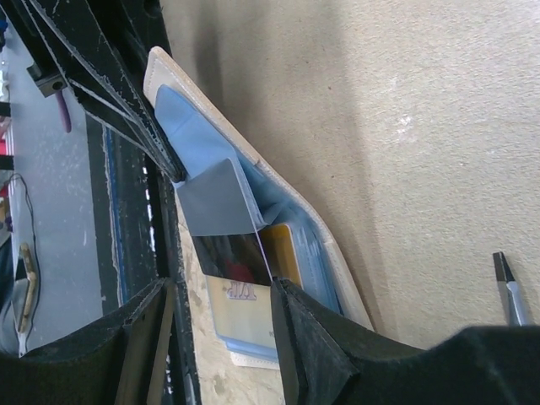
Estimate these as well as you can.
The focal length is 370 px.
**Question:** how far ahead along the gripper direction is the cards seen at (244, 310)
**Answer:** 6 mm

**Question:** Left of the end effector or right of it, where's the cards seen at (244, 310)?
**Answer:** right

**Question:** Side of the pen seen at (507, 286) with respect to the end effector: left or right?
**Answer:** right

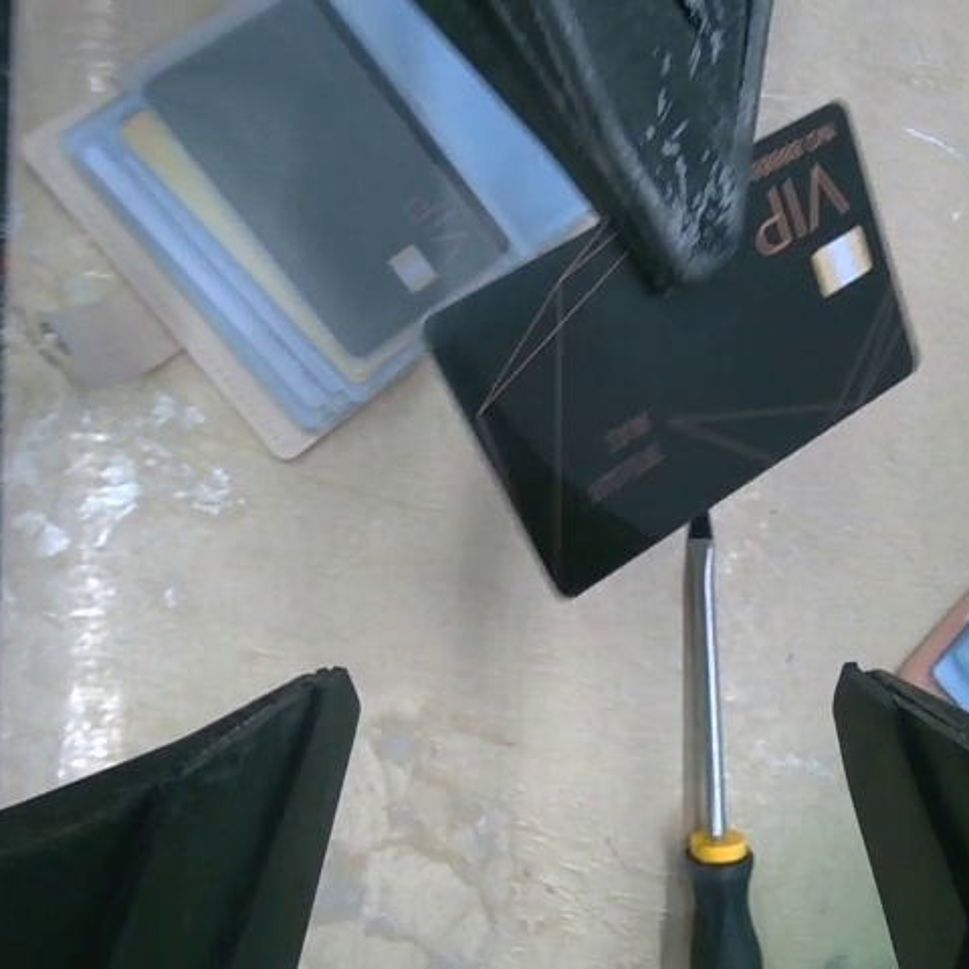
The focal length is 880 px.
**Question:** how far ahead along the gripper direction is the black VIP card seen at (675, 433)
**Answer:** 27 mm

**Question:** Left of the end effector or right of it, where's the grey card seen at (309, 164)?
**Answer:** left

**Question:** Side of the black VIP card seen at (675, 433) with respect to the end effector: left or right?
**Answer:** right

